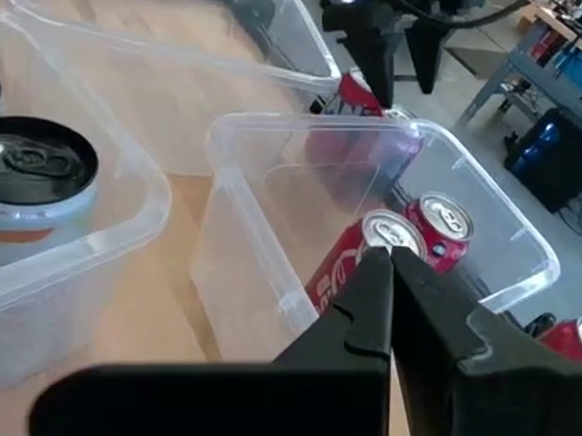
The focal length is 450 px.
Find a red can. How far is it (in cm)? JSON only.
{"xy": [435, 213], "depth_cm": 38.3}
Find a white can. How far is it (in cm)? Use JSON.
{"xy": [19, 164], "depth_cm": 18.9}
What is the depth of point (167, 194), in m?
0.231
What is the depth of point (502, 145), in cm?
314.5
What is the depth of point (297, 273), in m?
0.429
